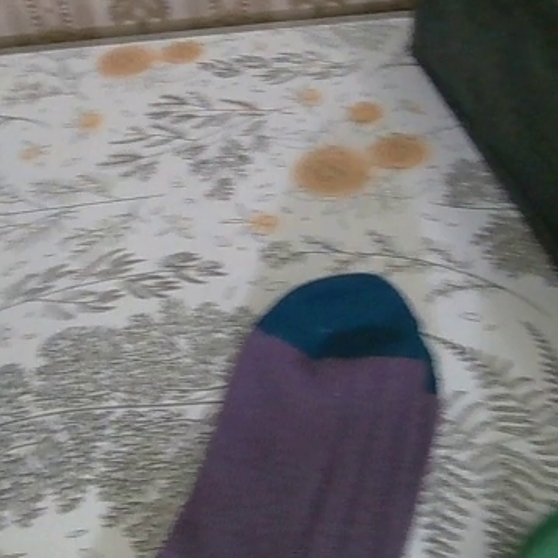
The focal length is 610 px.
The purple sock is positioned to the gripper's right.
The purple sock is at a depth of twenty-two centimetres.
From the hand camera's perspective, the purple sock is offset from the gripper centerline by eleven centimetres down.
